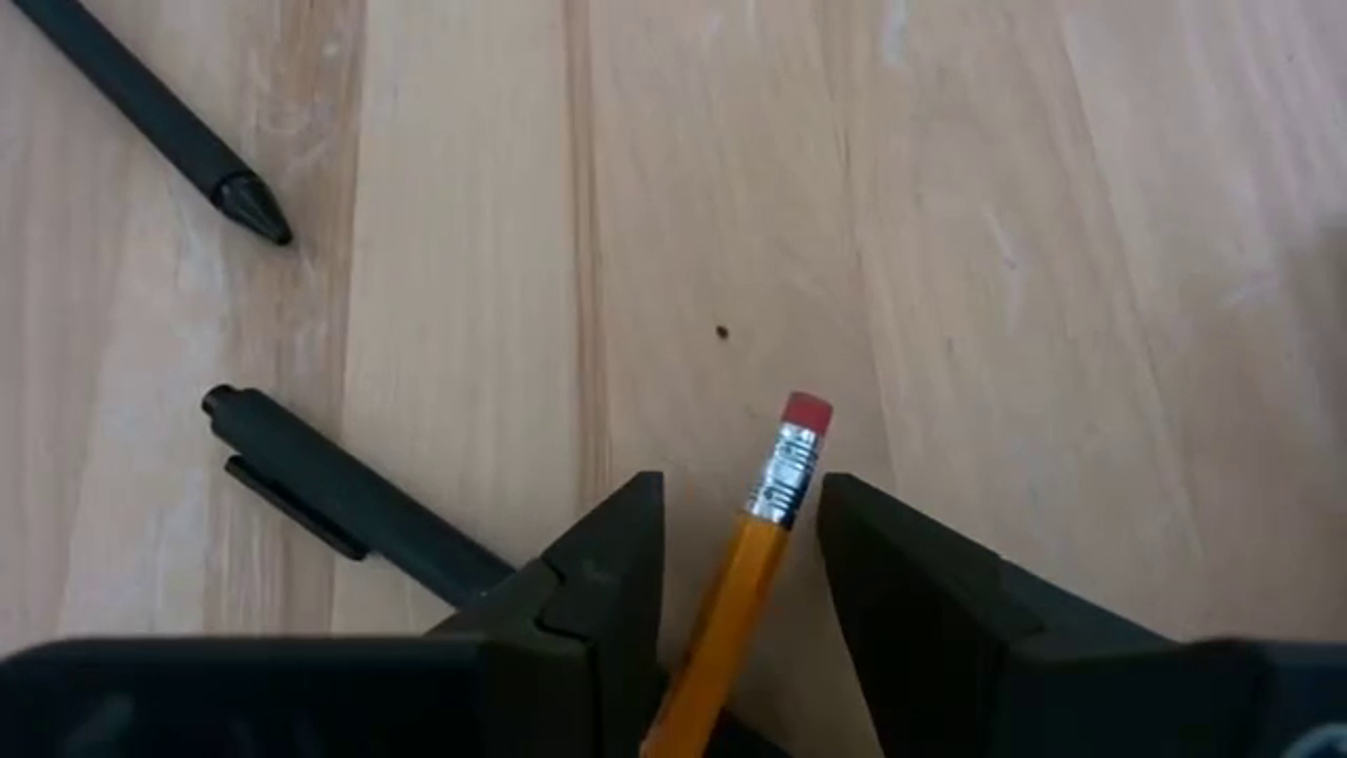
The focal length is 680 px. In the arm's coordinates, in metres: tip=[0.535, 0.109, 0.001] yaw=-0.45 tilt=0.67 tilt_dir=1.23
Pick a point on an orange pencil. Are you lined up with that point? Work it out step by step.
Orange pencil: pixel (752, 535)
Spot straight below the gripper: (742, 496)
Gap right in the image ≈ 0.001 m
Gap up in the image ≈ -0.007 m
Image right, in the arm's axes = (cos(yaw), sin(yaw)) = (cos(-0.45), sin(-0.45)) = (0.900, -0.435)
Image up, in the arm's axes = (-sin(yaw), cos(yaw)) = (0.435, 0.900)
Move = gap right × image right + gap up × image up = 0.001 × (0.900, -0.435) + (-0.007) × (0.435, 0.900) = (-0.002, -0.007) m
Target = tip + move = (0.535, 0.109) + (-0.002, -0.007) = (0.533, 0.102) m
Length of the move = √((-0.002)² + (-0.007)²) = 0.007 m
Lined up (within 0.02 m)? 0.007 < 0.02, so yes
